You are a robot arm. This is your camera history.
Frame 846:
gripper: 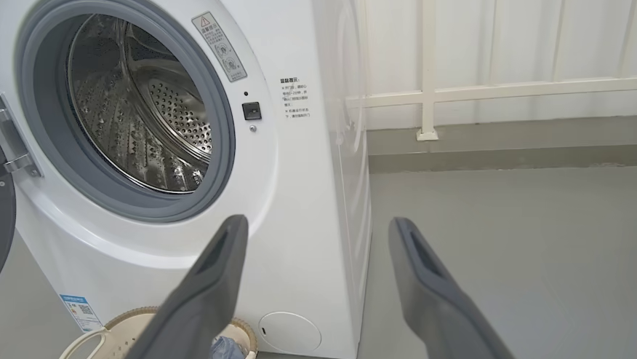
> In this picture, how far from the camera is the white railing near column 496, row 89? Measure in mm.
Somewhere near 1133 millimeters.
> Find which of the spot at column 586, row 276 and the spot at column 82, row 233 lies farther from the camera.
The more distant is the spot at column 586, row 276.
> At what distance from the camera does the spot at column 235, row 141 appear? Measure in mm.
The camera is 464 millimeters from the spot at column 235, row 141.
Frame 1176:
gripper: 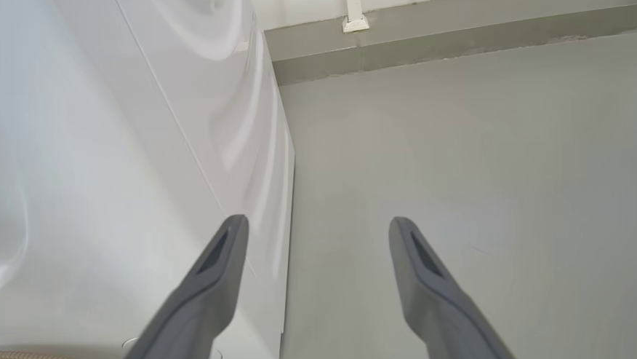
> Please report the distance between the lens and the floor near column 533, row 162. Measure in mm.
Depth: 621 millimeters.
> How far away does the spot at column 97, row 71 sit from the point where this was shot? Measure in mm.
Depth: 165 millimeters.
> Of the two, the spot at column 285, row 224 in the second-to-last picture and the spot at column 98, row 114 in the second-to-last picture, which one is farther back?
The spot at column 98, row 114 in the second-to-last picture, it's more distant.
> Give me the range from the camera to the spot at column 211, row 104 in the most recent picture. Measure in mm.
The spot at column 211, row 104 in the most recent picture sits about 302 millimeters away.
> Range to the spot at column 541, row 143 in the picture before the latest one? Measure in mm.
Its depth is about 1143 millimeters.
